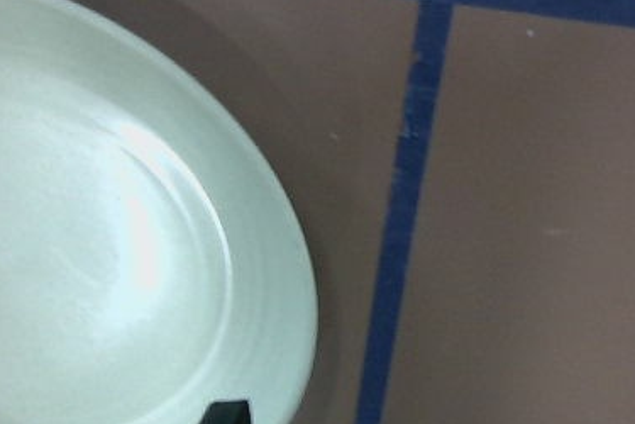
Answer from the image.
Toward which side edge of the image should the plate at (97, 273) be moved to line up with the gripper?
Right
Hey, if I nudge the gripper 0.2 metres forward, are the fingertips going to end up past the plate at (97, 273)? (yes/no)
Yes
